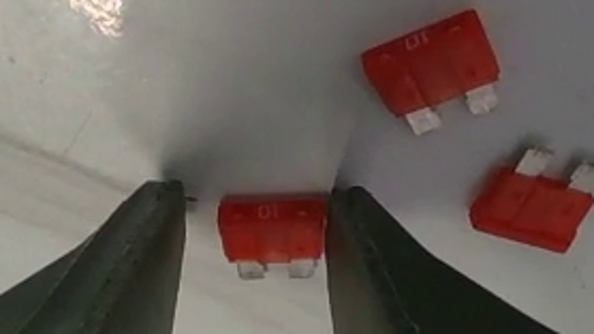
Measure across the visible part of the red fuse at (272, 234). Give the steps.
Physical size ≈ 1.4 cm
Endpoints: (271, 193), (274, 264)
Apparent size = √((274 − 271)² + (264 − 193)²) = 71 px
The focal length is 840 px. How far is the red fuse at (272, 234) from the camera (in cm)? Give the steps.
Depth = focal length × physical size / apparent size = 840 × 1.4 / 71 = 16.6 cm
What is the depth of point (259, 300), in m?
0.168
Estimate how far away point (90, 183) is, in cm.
15.1
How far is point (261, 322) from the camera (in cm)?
17.2
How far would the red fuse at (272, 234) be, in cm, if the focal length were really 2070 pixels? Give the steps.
Depth = focal length × physical size / apparent size = 2070 × 1.4 / 71 = 40.8 cm
